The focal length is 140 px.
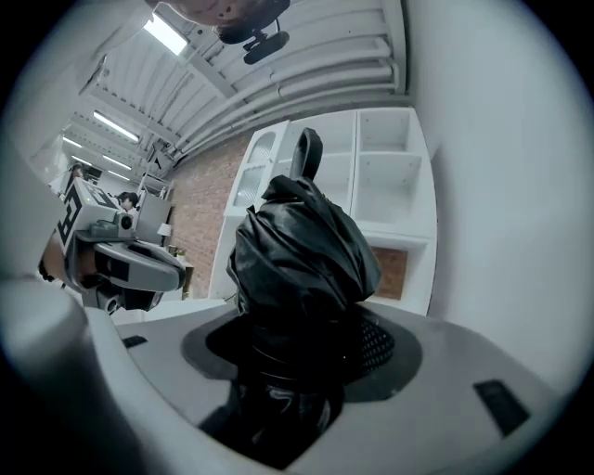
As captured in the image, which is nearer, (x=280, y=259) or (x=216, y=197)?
(x=280, y=259)

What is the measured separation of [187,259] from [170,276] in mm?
1933

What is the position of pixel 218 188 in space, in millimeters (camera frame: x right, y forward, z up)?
(-951, 1502, 567)

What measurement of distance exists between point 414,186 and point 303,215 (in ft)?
2.388

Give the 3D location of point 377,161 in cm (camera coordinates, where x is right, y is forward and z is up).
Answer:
(35.0, 53.3, 33.0)

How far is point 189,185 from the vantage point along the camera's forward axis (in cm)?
200.1

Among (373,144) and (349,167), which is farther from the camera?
(373,144)

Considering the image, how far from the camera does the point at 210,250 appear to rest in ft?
4.362

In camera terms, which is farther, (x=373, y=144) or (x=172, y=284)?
(x=373, y=144)

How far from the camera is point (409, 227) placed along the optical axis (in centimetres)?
41.9

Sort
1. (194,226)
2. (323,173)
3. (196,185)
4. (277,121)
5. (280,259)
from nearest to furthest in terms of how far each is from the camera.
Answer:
(280,259), (323,173), (277,121), (194,226), (196,185)

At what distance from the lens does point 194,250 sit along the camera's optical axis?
4.875 feet

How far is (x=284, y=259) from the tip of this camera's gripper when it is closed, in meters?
0.050

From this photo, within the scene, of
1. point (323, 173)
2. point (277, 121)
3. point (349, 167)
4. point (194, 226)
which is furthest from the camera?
point (194, 226)

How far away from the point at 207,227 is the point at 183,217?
0.881 m

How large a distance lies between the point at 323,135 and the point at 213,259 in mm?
1432

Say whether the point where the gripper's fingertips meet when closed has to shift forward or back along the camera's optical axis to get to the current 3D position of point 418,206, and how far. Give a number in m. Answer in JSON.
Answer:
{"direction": "forward", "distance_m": 0.380}

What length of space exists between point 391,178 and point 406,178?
75mm

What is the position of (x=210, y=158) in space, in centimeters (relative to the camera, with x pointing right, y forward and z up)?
(-140.8, 186.6, 125.0)

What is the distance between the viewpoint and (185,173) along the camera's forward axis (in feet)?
7.551

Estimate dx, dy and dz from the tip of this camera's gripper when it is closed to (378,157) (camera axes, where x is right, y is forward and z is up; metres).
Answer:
(0.347, 0.399, 0.389)

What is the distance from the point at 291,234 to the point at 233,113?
6.855 feet

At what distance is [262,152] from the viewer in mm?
792

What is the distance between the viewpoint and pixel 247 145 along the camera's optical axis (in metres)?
1.467

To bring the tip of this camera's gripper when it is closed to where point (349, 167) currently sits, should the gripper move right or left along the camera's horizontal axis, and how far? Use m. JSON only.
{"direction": "right", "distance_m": 0.259}

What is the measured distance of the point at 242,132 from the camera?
5.308ft

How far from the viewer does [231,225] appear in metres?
0.849
